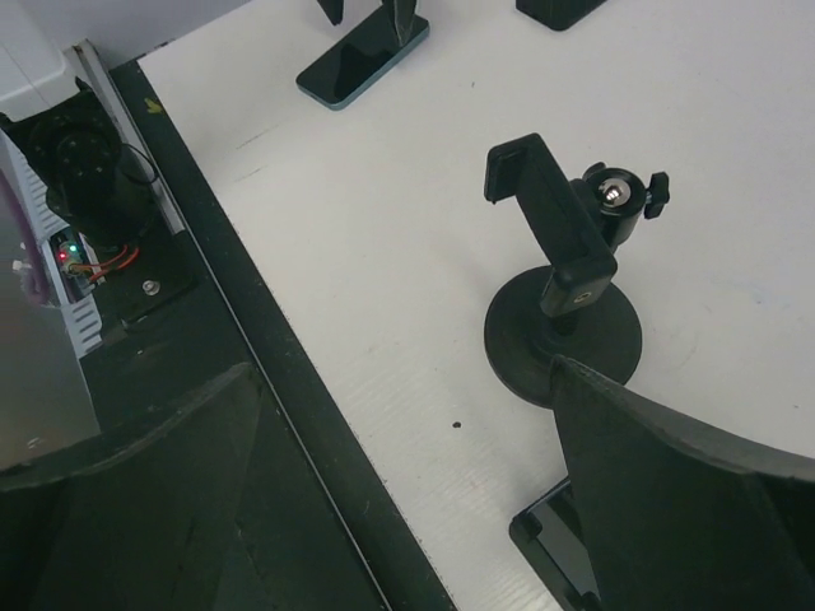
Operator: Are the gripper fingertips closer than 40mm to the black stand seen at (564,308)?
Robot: no
